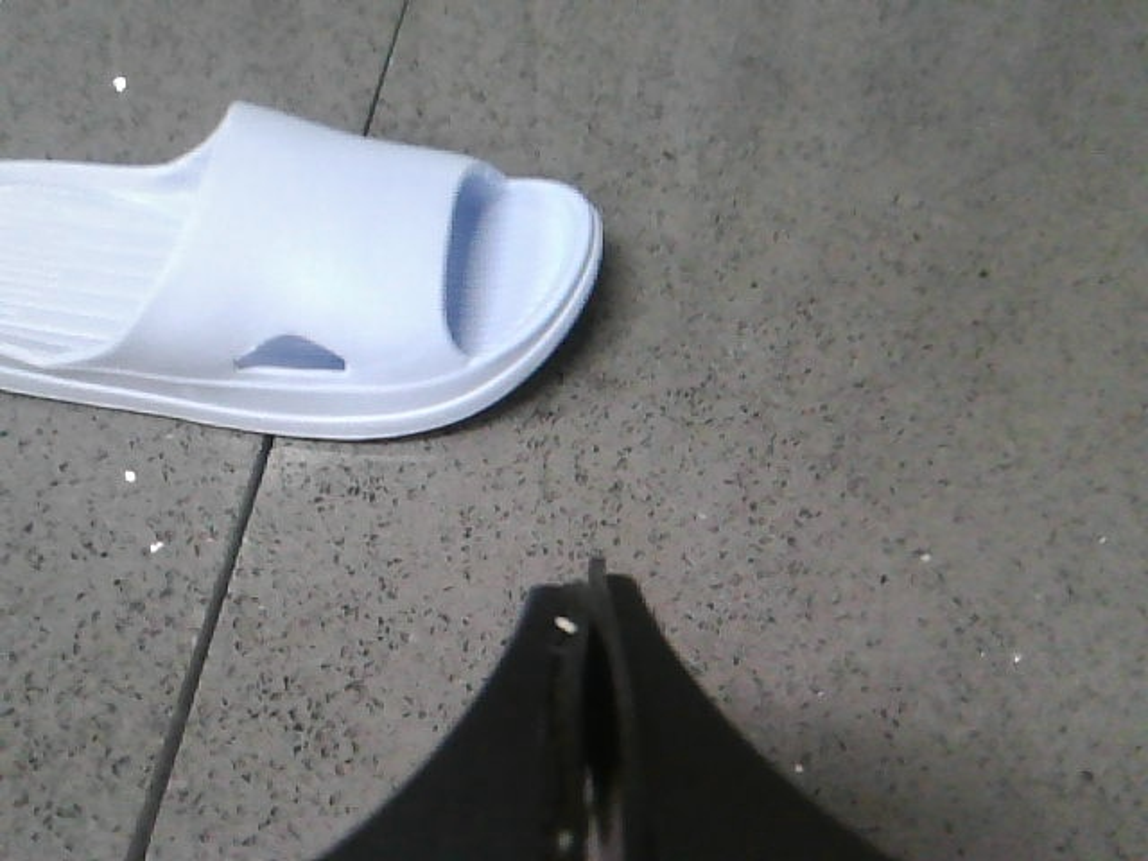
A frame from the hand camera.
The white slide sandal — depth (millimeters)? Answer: It's 257 mm away.
